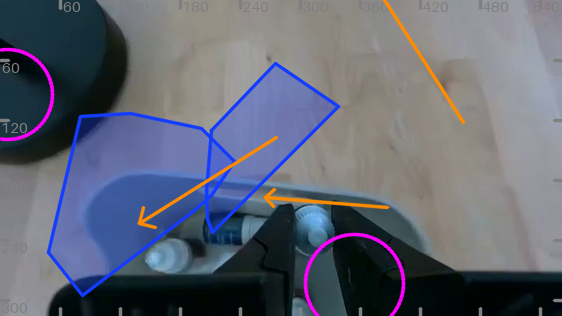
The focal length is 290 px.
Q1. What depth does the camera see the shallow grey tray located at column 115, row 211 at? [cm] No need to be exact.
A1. 14 centimeters

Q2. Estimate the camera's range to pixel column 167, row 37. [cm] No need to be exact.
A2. 21 centimeters

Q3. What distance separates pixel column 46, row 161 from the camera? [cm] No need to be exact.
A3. 19 centimeters

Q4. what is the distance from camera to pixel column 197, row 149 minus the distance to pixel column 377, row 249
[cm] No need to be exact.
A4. 12 centimeters

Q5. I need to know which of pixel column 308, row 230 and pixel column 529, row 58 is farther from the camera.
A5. pixel column 529, row 58

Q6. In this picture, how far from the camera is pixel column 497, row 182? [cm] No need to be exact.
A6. 17 centimeters

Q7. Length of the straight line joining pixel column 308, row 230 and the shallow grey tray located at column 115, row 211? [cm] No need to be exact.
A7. 10 centimeters

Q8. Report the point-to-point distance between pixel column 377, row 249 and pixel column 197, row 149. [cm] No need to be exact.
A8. 15 centimeters

